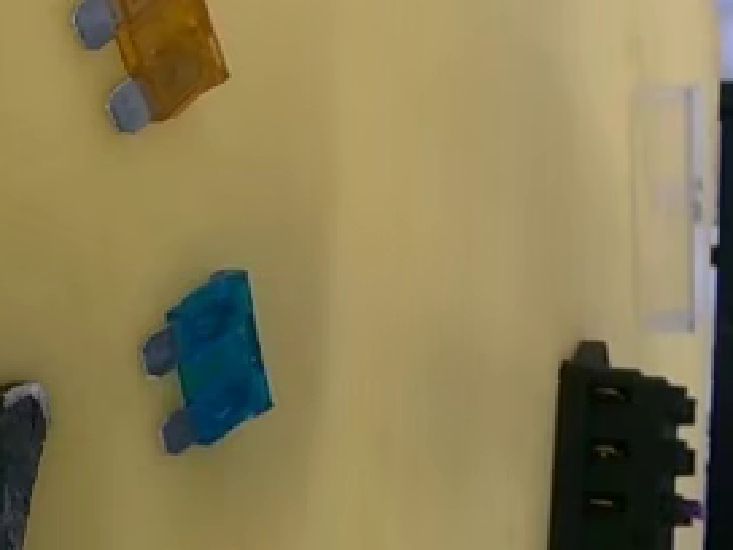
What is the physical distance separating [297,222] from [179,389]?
0.118 feet

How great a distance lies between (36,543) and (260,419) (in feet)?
0.14

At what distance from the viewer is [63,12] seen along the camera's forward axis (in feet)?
0.34

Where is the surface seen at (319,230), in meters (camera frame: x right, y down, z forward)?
(-0.007, -0.006, 0.155)

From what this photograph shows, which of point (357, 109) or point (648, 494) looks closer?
point (357, 109)

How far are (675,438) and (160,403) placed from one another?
20.9 centimetres

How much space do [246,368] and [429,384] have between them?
7.4 centimetres

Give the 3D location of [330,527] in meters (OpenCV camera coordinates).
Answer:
(-0.005, 0.037, 0.154)

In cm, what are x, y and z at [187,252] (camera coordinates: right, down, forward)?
(-2.1, -0.3, 12.4)

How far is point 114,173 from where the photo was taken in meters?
0.11

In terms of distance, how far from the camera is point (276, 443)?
5.52 inches

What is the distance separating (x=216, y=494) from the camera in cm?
12.7

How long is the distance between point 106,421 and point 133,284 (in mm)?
15

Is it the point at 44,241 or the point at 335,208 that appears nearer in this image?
the point at 44,241

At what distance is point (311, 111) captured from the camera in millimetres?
154

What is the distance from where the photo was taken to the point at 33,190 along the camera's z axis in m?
0.10

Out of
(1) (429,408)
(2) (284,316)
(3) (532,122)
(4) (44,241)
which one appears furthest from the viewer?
(3) (532,122)

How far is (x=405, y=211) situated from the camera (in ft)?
0.61

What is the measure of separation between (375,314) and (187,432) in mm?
57

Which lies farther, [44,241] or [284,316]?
[284,316]

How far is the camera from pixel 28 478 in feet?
0.30

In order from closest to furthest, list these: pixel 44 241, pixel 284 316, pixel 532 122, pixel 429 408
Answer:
pixel 44 241 → pixel 284 316 → pixel 429 408 → pixel 532 122

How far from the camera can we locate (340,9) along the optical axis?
0.17 meters
